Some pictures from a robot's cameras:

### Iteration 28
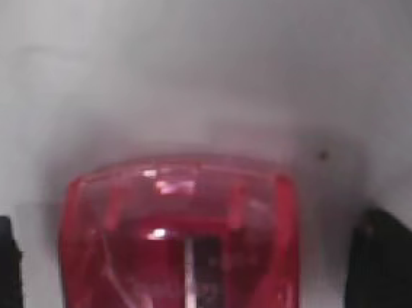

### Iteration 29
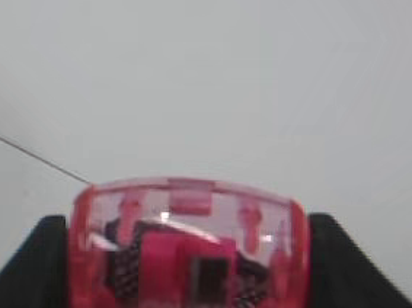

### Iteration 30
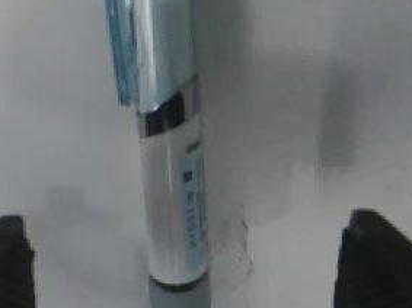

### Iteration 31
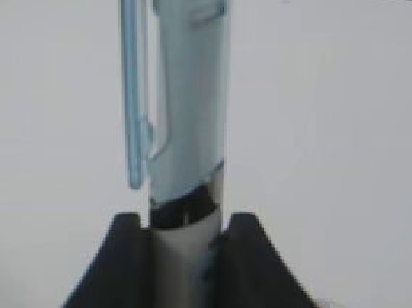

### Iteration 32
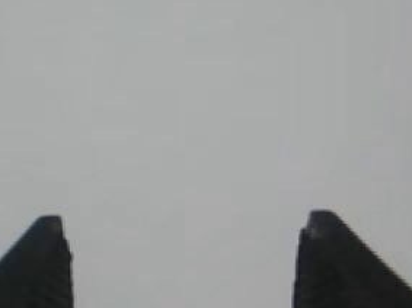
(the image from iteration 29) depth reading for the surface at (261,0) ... 457 mm
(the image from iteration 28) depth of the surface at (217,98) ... 113 mm
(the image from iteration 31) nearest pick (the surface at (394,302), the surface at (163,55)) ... the surface at (163,55)
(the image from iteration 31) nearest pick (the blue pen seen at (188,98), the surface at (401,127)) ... the blue pen seen at (188,98)
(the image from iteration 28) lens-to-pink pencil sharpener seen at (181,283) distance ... 112 mm
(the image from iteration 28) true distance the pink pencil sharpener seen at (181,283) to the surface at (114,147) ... 25 mm
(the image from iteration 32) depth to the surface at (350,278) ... 96 mm
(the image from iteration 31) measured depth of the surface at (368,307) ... 399 mm
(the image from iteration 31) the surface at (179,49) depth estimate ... 97 mm
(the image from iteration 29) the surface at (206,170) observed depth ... 342 mm
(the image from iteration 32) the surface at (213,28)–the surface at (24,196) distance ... 152 mm
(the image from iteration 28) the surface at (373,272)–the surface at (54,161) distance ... 54 mm
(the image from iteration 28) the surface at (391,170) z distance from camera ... 116 mm
